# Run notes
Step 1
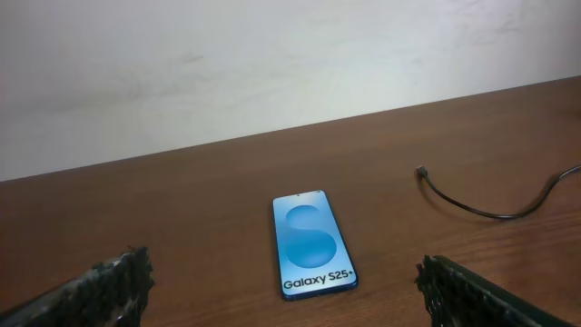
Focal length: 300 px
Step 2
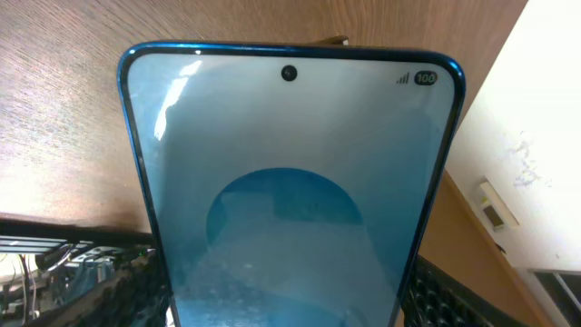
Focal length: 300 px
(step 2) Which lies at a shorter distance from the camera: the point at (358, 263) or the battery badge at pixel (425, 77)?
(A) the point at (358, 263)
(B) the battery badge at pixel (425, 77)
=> (B) the battery badge at pixel (425, 77)
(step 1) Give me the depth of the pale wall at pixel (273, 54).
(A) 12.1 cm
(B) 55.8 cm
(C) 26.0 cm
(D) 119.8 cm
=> (B) 55.8 cm
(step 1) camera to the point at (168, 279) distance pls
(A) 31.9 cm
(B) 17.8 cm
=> (A) 31.9 cm
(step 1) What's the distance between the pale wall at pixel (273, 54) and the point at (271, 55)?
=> 0.4 cm
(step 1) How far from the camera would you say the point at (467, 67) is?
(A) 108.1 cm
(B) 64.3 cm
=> (B) 64.3 cm
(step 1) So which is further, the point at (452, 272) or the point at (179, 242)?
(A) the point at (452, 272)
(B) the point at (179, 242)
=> (B) the point at (179, 242)
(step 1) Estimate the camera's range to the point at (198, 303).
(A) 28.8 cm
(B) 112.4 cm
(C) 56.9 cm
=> (A) 28.8 cm
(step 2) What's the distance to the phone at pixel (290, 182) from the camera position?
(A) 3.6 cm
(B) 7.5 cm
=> (B) 7.5 cm
